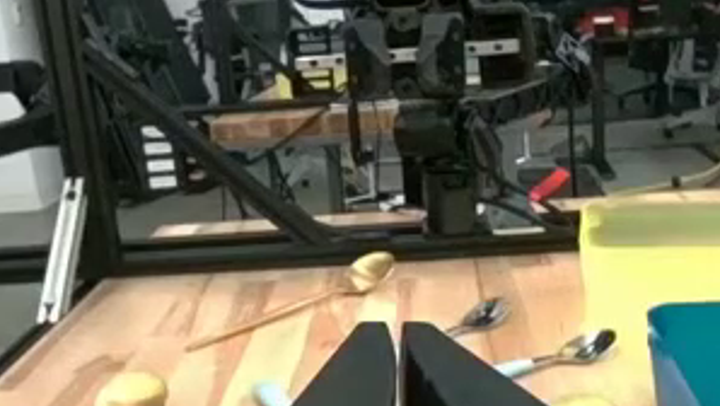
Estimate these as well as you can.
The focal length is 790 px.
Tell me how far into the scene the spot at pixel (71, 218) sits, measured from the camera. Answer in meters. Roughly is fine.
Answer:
I'd say 0.72 meters.
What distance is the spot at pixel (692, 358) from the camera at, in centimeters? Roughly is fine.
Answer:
Estimated at 46 centimeters.
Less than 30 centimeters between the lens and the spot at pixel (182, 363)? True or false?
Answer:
false
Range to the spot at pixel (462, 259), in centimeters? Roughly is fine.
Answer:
The depth is 71 centimeters.
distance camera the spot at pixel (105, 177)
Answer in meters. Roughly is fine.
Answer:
0.75 meters from the camera.
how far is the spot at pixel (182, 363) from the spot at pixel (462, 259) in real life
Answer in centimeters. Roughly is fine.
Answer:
About 28 centimeters, straight-line.
